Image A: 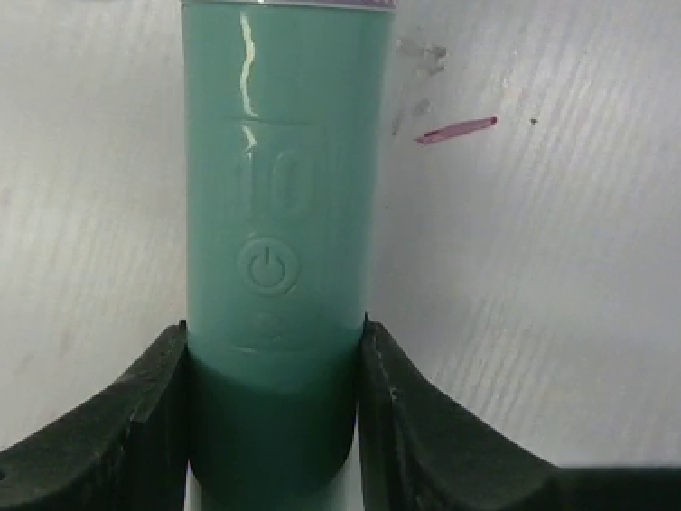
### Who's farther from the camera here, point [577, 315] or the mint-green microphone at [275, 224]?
In this photo, of point [577, 315] and the mint-green microphone at [275, 224], the more distant one is point [577, 315].

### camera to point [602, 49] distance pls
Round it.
Point [602, 49] sits 17 centimetres from the camera.

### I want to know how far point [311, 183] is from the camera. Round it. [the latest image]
Point [311, 183] has a depth from the camera of 11 centimetres.

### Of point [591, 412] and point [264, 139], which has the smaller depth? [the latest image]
Measured from the camera, the closer of point [591, 412] and point [264, 139] is point [264, 139].

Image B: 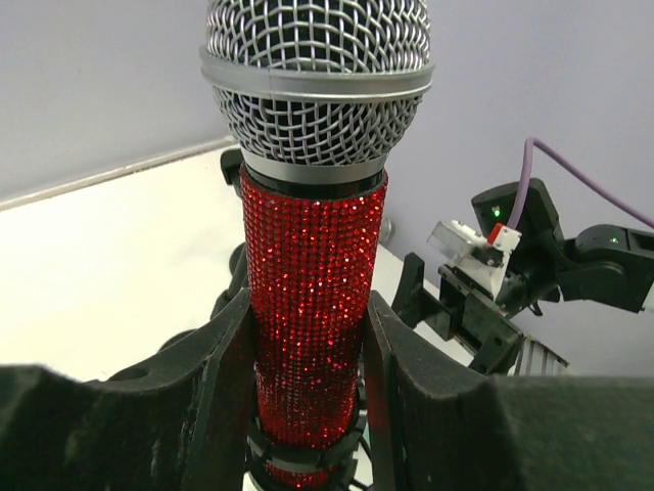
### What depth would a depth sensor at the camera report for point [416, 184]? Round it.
Seen from the camera, point [416, 184] lies at a depth of 76 centimetres.

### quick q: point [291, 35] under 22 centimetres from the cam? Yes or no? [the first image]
yes

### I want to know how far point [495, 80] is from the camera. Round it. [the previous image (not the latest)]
In camera coordinates, point [495, 80] has a depth of 17 centimetres.

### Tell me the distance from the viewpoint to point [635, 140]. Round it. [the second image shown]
Seen from the camera, point [635, 140] lies at a depth of 57 centimetres.

